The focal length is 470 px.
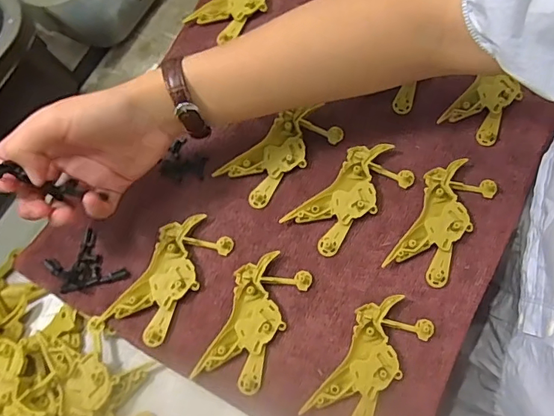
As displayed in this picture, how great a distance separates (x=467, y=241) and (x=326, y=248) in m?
0.112

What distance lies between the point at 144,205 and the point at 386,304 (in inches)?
8.48

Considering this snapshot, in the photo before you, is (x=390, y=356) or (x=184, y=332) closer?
(x=390, y=356)

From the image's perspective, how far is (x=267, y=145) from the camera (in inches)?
15.67

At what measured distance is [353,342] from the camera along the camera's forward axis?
1.123ft

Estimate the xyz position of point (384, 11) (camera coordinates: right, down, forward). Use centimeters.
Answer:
(7.0, -12.7, 29.1)

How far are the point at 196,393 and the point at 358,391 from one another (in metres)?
0.121

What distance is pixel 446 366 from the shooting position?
0.329 metres

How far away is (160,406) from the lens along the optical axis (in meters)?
0.372

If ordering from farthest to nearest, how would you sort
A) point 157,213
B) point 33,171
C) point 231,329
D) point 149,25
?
1. point 149,25
2. point 157,213
3. point 231,329
4. point 33,171

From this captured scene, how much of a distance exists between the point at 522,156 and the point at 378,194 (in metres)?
0.125

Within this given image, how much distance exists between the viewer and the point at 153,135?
0.347 m

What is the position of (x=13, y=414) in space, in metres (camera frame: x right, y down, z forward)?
(-0.177, 0.141, 0.361)

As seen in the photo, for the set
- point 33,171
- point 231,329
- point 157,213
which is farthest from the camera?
point 157,213

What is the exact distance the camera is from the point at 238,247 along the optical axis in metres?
0.389

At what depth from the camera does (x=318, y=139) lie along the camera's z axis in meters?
0.399

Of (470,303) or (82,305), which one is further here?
(82,305)

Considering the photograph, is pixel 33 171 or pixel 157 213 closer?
pixel 33 171

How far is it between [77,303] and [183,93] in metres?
0.189

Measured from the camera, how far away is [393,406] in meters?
0.329

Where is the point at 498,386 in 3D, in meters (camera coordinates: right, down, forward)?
(0.189, 0.152, 0.377)

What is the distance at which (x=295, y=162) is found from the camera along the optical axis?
15.40 inches

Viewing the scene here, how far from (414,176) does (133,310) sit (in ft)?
0.792
